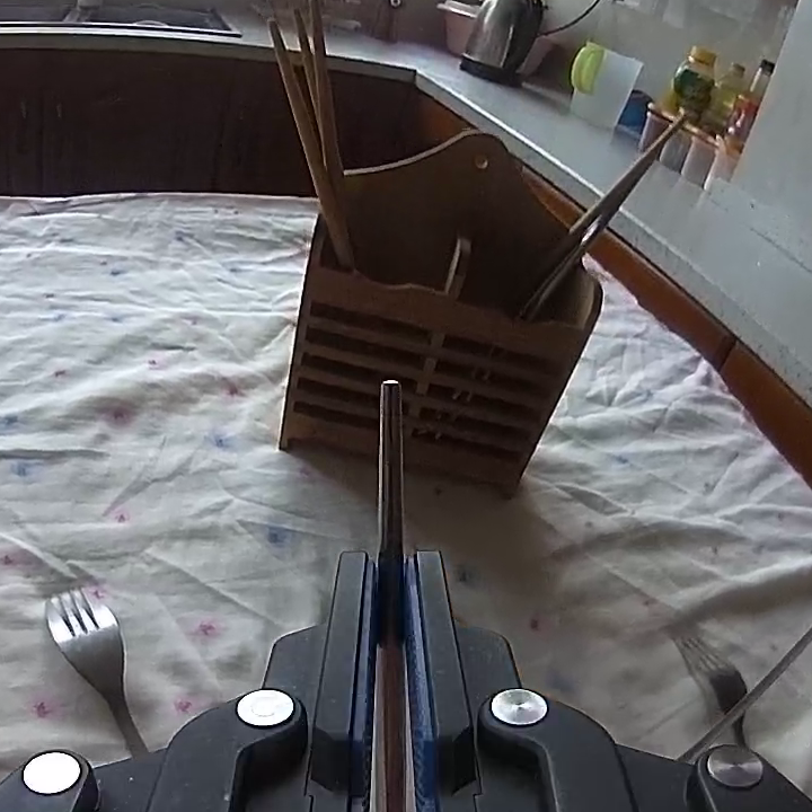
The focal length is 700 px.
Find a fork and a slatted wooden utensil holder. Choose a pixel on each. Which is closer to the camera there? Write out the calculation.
Fork: at (88, 635), depth ~ 27.8 cm
Slatted wooden utensil holder: at (451, 222), depth ~ 40.8 cm
Compare the depths: 27.8 < 40.8
Answer: fork
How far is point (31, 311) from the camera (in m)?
0.473
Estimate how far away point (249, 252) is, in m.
0.615
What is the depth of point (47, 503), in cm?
34.3
